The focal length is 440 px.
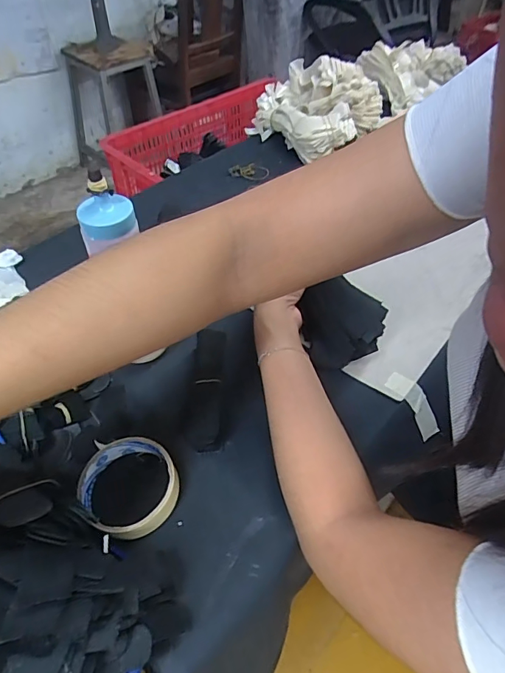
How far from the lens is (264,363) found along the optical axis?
1.347 ft

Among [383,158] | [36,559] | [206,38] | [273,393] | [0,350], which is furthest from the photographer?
[206,38]

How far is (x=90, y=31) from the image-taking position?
6.504 feet

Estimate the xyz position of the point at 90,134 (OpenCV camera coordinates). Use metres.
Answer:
(-0.752, -0.936, 2.049)

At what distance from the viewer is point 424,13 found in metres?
1.909

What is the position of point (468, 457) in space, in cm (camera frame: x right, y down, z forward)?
(14.1, 7.9, 28.8)

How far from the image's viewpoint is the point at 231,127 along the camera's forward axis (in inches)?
49.85

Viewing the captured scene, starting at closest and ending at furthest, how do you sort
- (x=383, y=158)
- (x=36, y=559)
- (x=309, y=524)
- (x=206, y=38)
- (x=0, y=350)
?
(x=0, y=350) < (x=383, y=158) < (x=36, y=559) < (x=309, y=524) < (x=206, y=38)

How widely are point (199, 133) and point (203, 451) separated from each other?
104.0 cm

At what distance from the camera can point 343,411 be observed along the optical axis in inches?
17.62

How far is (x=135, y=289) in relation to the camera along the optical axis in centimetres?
25.1

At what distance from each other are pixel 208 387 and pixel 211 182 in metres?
0.424

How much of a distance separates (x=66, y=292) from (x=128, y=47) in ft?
6.083

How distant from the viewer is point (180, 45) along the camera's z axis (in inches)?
68.52

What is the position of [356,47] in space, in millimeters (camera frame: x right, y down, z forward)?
(518, -1445, 2206)

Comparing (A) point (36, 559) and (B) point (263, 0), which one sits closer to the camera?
(A) point (36, 559)

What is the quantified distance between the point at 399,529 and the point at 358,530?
27 millimetres

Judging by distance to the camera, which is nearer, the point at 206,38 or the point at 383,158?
the point at 383,158

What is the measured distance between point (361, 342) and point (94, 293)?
285 mm

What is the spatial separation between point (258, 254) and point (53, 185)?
206.3 cm

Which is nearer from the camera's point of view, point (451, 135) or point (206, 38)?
point (451, 135)

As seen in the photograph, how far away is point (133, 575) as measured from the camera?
31.5 centimetres

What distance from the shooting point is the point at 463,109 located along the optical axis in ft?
0.758
